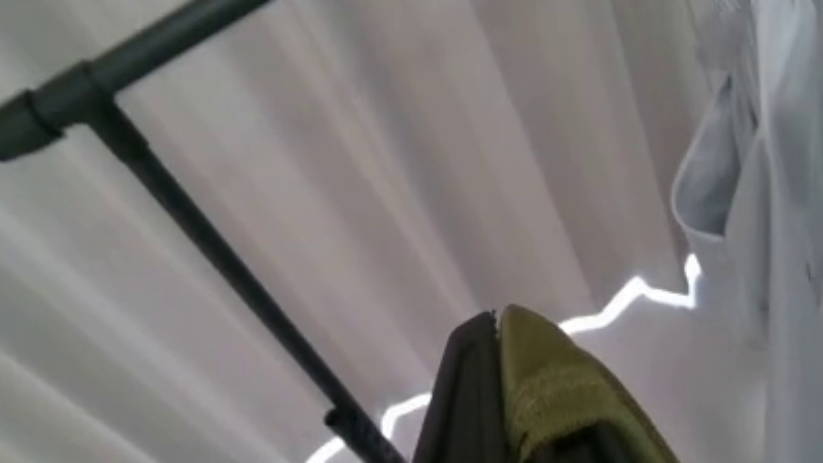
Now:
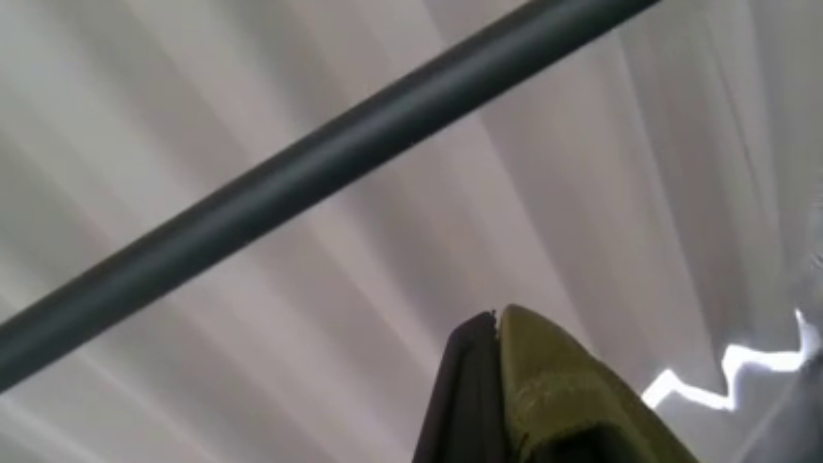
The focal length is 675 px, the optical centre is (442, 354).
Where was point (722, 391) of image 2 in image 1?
[684, 291]
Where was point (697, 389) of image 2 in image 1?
[662, 291]
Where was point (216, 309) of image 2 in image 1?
[246, 183]
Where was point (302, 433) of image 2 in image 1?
[312, 313]
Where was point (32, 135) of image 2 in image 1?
[106, 7]
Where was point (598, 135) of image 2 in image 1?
[575, 41]
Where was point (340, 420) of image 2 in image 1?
[346, 303]
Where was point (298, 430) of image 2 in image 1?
[309, 311]
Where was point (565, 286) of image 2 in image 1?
[545, 183]
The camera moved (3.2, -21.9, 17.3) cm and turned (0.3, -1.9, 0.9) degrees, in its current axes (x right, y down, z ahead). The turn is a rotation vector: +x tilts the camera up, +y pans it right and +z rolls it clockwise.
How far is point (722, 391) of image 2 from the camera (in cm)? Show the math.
Match in image 1: (684, 291)
Lens distortion: small
With the camera's turn undone = (684, 291) rotated by (-0.3, 1.9, -0.9) degrees = (708, 290)
Parallax in y = 290 − 391 = -101 px
Pixels from centre = 290 − 354 = -64 px
Depth = (focal length × move down − pixels from centre × move ahead) ÷ parallax = (675 × (-21.9) − (-64) × 17.3) ÷ (-101) = (-14782.5 − (-1107.2)) ÷ (-101) = -13675.3 ÷ (-101) = 135.4 cm
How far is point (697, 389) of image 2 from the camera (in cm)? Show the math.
Match in image 1: (662, 291)
Lens distortion: small
With the camera's turn undone = (662, 291) rotated by (-0.3, 1.9, -0.9) degrees = (686, 290)
Parallax in y = 290 − 389 = -99 px
Pixels from centre = 290 − 354 = -64 px
Depth = (focal length × move down − pixels from centre × move ahead) ÷ parallax = (675 × (-21.9) − (-64) × 17.3) ÷ (-99) = (-14782.5 − (-1107.2)) ÷ (-99) = -13675.3 ÷ (-99) = 138.1 cm
